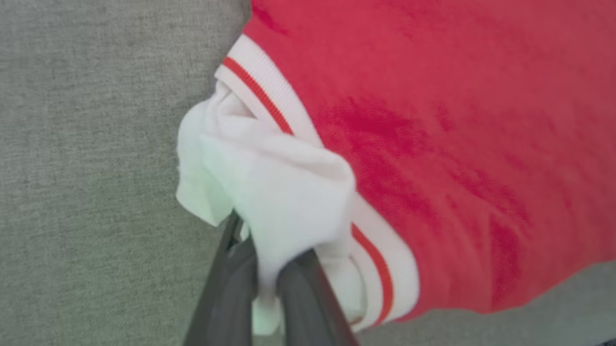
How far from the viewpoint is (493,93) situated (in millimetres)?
163

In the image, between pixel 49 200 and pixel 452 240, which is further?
pixel 452 240

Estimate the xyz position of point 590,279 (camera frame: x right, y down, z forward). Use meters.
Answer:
(0.139, 0.052, 0.186)

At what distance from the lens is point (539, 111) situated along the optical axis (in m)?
0.170

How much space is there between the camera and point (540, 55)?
6.69 inches

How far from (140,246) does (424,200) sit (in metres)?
0.110

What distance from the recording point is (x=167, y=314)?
0.126 m

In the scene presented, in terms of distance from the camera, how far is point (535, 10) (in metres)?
0.168

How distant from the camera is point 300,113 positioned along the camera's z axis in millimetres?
124

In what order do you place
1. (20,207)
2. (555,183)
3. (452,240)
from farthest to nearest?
(555,183) → (452,240) → (20,207)

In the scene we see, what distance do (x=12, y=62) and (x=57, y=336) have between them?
0.099 m

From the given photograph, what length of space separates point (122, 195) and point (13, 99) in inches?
2.01

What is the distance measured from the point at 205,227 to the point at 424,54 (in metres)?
0.117

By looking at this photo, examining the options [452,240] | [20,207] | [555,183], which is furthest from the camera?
[555,183]

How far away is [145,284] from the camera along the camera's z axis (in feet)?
0.405

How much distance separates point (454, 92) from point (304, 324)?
129 millimetres

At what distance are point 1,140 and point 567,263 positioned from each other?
24.1 cm

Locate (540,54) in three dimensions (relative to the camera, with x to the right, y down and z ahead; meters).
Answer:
(0.110, -0.056, 0.170)

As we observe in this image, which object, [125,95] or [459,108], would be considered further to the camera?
[459,108]

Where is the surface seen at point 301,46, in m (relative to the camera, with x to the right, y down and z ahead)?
(-0.002, -0.050, 0.132)

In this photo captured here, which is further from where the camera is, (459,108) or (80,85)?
(459,108)

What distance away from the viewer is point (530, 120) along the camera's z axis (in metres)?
0.169

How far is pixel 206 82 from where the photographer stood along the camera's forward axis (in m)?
0.126
